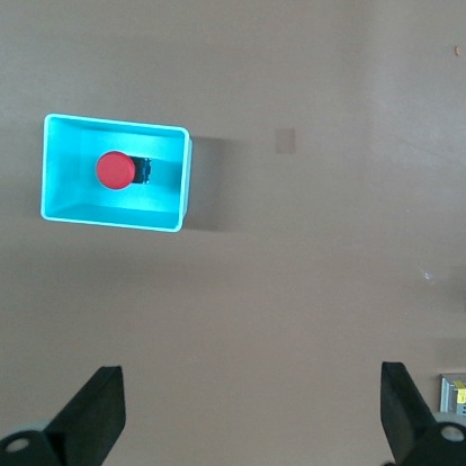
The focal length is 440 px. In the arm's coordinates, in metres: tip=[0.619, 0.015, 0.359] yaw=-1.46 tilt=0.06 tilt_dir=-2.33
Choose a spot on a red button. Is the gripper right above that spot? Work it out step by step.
Red button: at (115, 166)
Where the gripper would land: (262, 220)
Error right in the image ≈ -0.145 m
Error up in the image ≈ 0.071 m
Image right, in the arm's axes = (cos(yaw), sin(yaw)) = (cos(-1.46), sin(-1.46)) = (0.111, -0.994)
Image up, in the arm's axes = (-sin(yaw), cos(yaw)) = (0.994, 0.111)
Move = error right · image right + error up · image up = -0.145 · (0.111, -0.994) + 0.071 · (0.994, 0.111) = (0.054, 0.152) m
Target = tip + move = (0.619, 0.015) + (0.054, 0.152) = (0.673, 0.167) m
Distance to move = √(0.054² + 0.152²) = 0.161 m
Lined up (within 0.02 m)? 0.161 ≥ 0.02, so no
